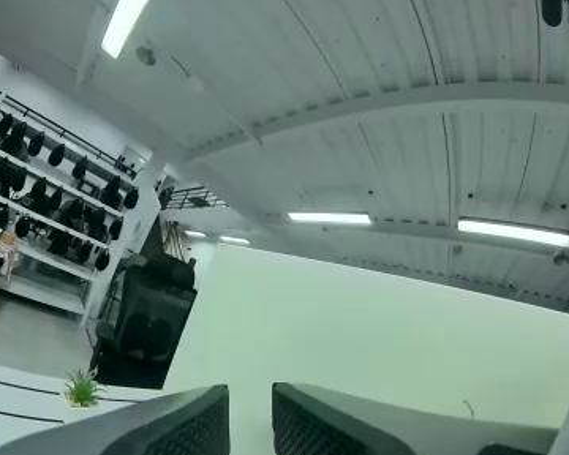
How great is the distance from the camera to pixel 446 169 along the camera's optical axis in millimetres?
2286

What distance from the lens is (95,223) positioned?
218.5 centimetres

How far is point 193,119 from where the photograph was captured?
9.509ft

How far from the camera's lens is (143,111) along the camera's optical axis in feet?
9.625

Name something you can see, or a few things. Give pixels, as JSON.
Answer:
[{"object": "ribbed metal ceiling", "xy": [369, 16]}]

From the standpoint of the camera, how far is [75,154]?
6.644ft

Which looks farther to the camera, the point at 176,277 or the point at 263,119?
the point at 263,119

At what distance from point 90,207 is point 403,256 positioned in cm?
516.7

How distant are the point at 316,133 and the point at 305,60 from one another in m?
0.843

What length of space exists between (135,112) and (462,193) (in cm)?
429.8

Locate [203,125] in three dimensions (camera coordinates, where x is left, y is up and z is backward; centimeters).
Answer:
(102.5, 137.3, -297.9)

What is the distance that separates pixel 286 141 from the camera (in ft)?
9.291

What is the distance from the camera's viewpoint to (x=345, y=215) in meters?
3.096

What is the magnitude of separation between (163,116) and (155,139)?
0.464 meters

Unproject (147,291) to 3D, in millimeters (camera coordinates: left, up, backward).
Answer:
(814, -368, -1240)

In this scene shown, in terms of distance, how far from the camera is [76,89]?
7.721 ft
